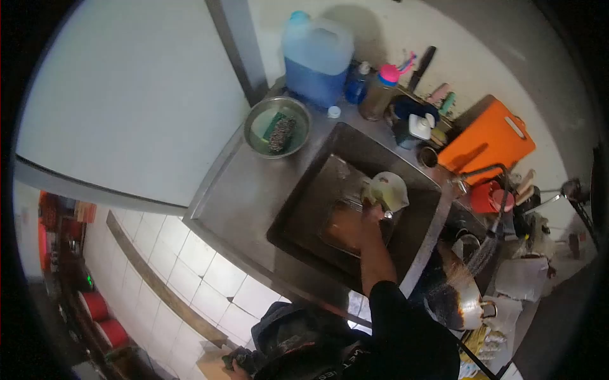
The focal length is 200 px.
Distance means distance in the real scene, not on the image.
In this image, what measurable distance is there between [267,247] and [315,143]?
348mm

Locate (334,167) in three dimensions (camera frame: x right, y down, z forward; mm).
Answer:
(114, -112, 903)

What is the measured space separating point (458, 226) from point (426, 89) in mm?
614

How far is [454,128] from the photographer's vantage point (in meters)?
0.501

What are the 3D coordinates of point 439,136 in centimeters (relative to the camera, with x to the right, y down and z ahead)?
(44.3, -18.8, 54.0)

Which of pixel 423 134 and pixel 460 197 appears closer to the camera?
pixel 423 134

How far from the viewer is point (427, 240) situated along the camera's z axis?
0.554 m

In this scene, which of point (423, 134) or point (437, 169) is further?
point (437, 169)

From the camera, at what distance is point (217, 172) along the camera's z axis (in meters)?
0.562

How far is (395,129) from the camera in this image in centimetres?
59.8

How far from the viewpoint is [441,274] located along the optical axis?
495 mm

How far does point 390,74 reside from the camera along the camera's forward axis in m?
0.404

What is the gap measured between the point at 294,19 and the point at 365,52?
0.302 meters

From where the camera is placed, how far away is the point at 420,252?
55.0cm

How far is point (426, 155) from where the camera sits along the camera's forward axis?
1.918 ft

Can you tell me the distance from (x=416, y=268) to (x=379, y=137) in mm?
462

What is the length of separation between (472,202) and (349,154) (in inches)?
21.37

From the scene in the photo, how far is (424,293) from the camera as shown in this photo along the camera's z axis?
1.675ft

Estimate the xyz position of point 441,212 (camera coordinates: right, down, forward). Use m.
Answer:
(0.464, 0.077, 0.574)

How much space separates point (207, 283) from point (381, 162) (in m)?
1.496
